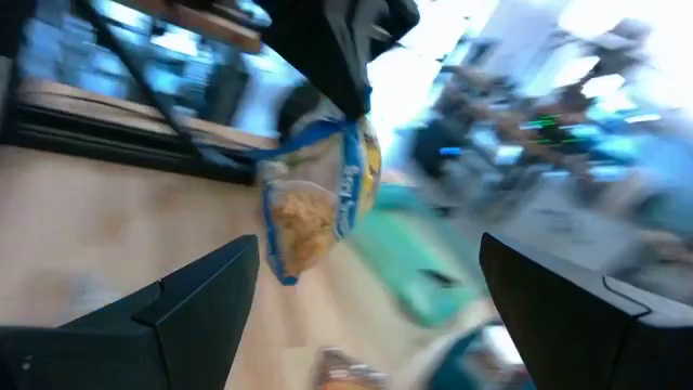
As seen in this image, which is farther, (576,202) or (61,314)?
(576,202)

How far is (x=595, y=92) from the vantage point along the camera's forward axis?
135.12 inches

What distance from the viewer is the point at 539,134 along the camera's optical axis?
3.602m

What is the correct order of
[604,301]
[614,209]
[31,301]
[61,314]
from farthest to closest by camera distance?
[614,209] > [31,301] > [61,314] > [604,301]

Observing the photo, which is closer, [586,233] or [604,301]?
[604,301]

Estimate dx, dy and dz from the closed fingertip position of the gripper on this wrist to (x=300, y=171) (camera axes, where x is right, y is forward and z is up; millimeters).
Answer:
(-35, 87, 30)

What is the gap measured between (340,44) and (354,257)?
40.2 cm

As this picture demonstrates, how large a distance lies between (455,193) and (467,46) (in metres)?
1.569

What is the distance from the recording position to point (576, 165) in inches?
139.37

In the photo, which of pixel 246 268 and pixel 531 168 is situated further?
pixel 531 168

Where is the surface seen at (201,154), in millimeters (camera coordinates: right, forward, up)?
(-206, 506, 54)

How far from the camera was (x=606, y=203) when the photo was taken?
351.5 centimetres

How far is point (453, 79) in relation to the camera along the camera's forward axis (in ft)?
12.447

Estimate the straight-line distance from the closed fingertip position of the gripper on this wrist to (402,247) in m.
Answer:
0.545

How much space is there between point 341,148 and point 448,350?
299 millimetres

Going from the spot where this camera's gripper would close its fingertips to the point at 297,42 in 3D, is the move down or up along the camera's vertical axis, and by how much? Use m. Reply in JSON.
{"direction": "up", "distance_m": 0.106}

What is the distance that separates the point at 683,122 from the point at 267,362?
4.363 m

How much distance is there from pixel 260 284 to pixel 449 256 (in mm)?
379

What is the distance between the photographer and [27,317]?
0.901ft

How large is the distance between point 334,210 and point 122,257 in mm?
281

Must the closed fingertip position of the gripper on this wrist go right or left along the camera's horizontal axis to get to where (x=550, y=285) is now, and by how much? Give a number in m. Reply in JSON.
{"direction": "right", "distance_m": 0.034}

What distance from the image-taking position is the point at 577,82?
346.6 centimetres

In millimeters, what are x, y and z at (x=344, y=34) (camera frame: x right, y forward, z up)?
(0, 196, 88)

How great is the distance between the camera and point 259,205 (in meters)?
0.540

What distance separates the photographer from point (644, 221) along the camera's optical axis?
11.250ft

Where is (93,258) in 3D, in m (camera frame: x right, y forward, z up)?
(-0.246, 0.341, -0.065)

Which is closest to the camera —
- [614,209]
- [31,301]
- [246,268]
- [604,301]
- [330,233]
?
[604,301]
